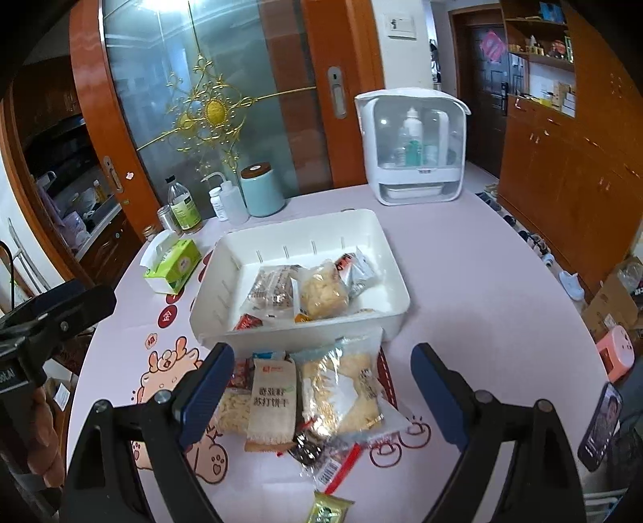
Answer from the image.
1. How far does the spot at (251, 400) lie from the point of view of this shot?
approximately 27.4 cm
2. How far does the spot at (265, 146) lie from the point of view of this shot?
approximately 65.3 cm
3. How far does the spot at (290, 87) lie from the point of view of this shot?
approximately 53.4 cm
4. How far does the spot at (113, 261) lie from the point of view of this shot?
approximately 119.5 cm
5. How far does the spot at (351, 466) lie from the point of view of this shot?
approximately 23.3 cm
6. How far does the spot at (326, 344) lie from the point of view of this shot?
approximately 32.7 cm
